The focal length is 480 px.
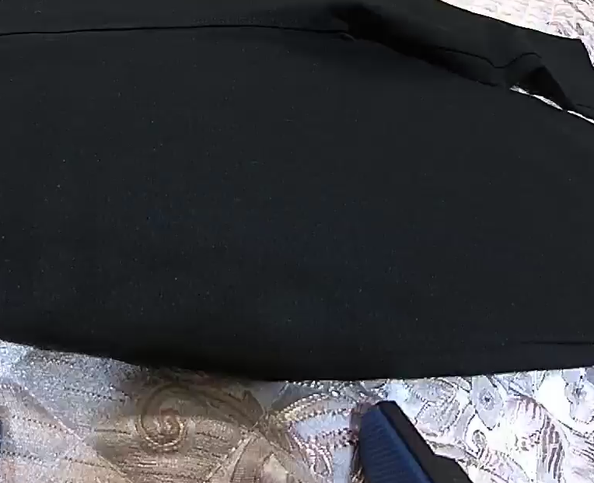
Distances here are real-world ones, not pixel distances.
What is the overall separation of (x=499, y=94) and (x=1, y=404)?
28.6 centimetres

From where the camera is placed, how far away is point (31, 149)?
145 mm

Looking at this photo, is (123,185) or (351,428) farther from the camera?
(123,185)

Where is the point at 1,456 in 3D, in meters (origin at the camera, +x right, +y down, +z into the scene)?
(-0.065, 0.050, 0.086)

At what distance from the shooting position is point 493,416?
12.6 centimetres

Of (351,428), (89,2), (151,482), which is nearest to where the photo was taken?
(151,482)

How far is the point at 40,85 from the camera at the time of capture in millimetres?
175

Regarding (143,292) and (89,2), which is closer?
(143,292)

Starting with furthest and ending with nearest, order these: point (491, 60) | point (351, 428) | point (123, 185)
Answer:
point (491, 60) > point (123, 185) > point (351, 428)

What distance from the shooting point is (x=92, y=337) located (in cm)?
10.5

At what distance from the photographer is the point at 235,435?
0.349 ft

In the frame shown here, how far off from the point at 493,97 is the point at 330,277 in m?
0.185

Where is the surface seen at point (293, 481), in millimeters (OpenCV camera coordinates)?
(2, 55, 102)

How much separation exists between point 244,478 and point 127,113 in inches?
5.32

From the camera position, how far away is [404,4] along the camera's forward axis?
0.277 m

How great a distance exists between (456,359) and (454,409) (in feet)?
0.045

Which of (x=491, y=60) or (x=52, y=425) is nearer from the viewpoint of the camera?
(x=52, y=425)

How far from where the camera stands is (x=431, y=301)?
0.138m

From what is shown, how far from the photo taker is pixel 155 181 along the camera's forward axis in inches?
5.75

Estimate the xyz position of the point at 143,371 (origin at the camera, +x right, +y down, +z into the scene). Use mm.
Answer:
(-37, 32, 110)

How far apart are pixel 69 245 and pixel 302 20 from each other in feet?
0.611

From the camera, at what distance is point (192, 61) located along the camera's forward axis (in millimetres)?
205

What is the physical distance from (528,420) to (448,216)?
0.074m
